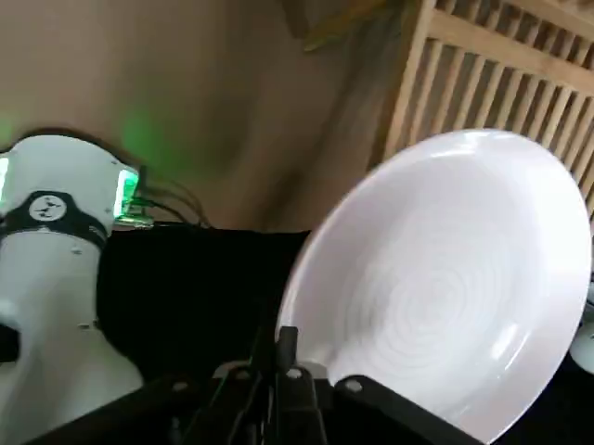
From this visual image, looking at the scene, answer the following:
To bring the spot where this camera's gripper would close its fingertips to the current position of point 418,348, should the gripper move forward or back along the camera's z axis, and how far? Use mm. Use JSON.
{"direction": "forward", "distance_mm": 39}

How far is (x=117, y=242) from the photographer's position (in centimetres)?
59.8

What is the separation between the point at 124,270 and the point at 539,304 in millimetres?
556

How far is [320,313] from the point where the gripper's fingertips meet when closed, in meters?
0.022

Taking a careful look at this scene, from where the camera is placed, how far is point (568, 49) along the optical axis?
0.305 meters

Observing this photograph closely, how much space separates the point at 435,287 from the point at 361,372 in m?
0.058

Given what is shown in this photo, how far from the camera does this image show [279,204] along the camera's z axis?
70.4 cm

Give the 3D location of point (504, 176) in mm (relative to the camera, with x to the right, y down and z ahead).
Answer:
(100, -25, 173)

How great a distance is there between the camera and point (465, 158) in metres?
0.162

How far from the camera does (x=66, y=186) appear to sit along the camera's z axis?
47.7 cm

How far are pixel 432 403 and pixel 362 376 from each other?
0.134 metres

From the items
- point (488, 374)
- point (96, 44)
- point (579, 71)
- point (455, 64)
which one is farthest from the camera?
point (96, 44)

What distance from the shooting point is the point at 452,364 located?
8.26 inches

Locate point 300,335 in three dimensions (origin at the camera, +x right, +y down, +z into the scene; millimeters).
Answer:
(1, 47, 157)

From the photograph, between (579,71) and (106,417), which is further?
(579,71)

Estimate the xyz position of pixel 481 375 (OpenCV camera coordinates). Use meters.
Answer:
(0.112, 0.090, 0.218)

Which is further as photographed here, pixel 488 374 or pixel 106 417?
pixel 488 374

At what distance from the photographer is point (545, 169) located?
0.171 meters

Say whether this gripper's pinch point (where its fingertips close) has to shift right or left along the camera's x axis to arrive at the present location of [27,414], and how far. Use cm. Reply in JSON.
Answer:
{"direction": "left", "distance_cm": 24.7}

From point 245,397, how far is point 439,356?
0.471 ft

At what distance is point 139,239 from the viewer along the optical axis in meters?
0.618

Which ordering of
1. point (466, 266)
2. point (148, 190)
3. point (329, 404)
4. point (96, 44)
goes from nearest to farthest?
1. point (329, 404)
2. point (466, 266)
3. point (96, 44)
4. point (148, 190)

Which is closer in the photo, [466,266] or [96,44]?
[466,266]

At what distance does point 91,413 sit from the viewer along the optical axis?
0.298 feet

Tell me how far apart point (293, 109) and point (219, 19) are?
0.154 meters

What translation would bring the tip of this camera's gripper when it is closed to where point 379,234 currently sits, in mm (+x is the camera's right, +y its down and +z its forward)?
(45, -48, 7)

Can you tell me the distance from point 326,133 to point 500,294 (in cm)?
39.0
